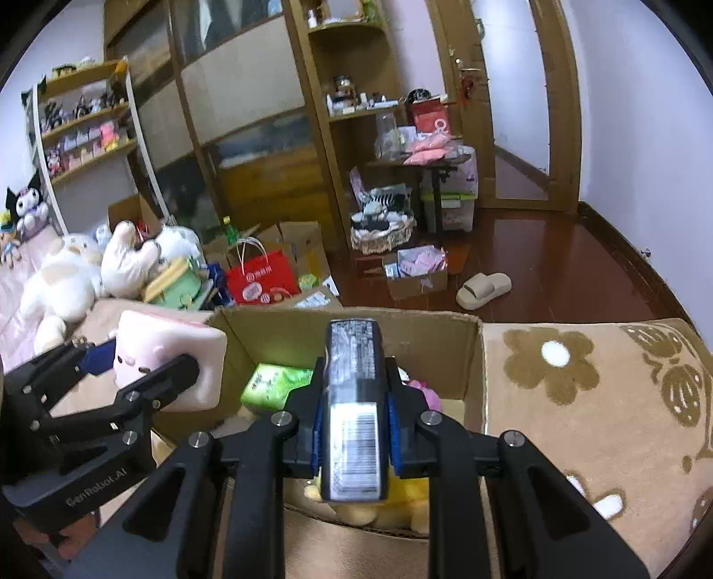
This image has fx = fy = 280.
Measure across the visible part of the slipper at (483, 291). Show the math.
Real span ≈ 11.6 cm
Opposite edges: (474, 274), (490, 302)
Span in pixels = √((490 − 474)² + (302 − 274)²) = 32 px
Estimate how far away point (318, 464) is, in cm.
7.0
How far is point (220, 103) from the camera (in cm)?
96.3
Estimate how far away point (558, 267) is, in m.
1.063
